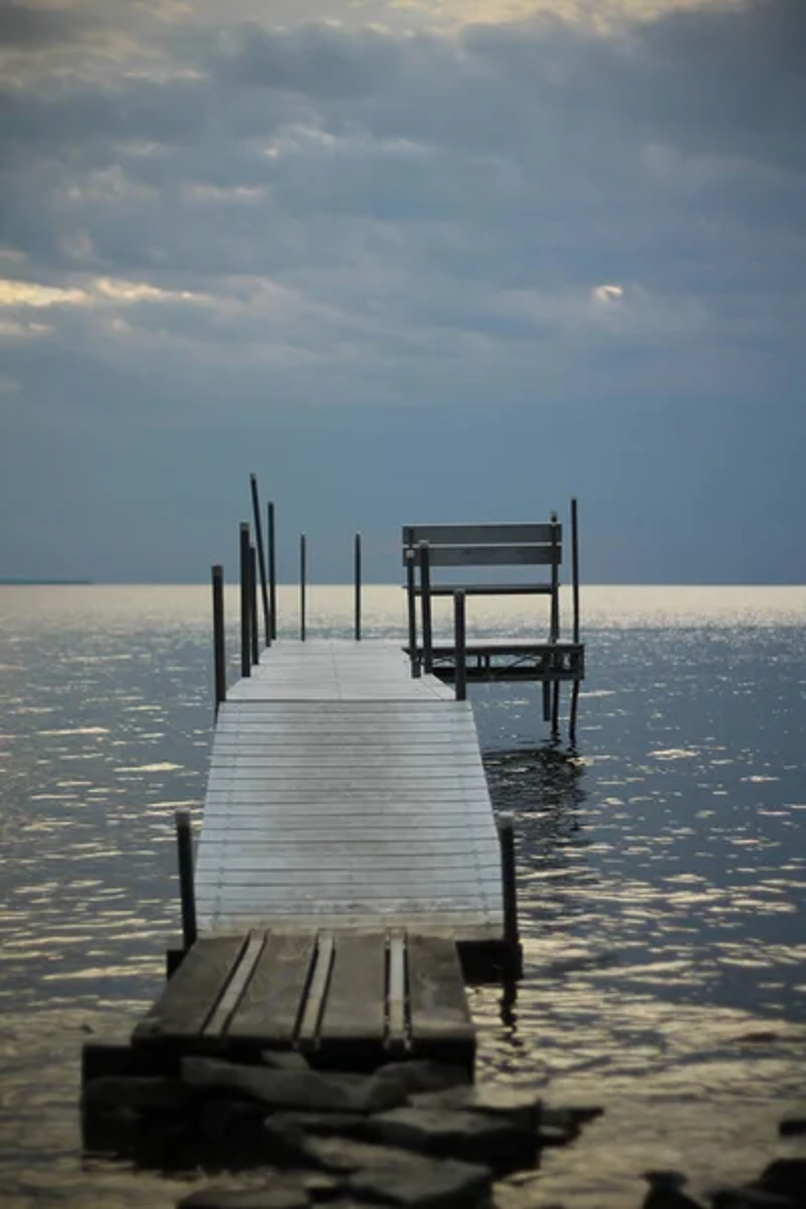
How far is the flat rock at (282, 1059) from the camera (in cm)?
992.2
